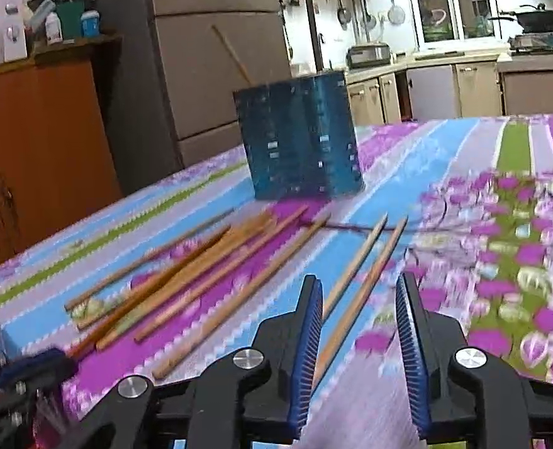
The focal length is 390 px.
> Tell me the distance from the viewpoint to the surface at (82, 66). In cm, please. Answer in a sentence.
The surface at (82, 66) appears at a camera distance of 99.4 centimetres.
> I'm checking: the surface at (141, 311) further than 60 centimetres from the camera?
no
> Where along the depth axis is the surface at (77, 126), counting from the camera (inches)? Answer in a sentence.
The estimated depth of the surface at (77, 126) from the camera is 39.9 inches.
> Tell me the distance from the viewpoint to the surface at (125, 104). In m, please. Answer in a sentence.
The distance from the camera to the surface at (125, 104) is 1.134 metres.
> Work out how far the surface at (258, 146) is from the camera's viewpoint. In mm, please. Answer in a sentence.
The z-distance from the camera to the surface at (258, 146) is 461 millimetres.
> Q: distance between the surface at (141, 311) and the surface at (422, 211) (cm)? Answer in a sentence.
The surface at (141, 311) and the surface at (422, 211) are 25.9 centimetres apart.
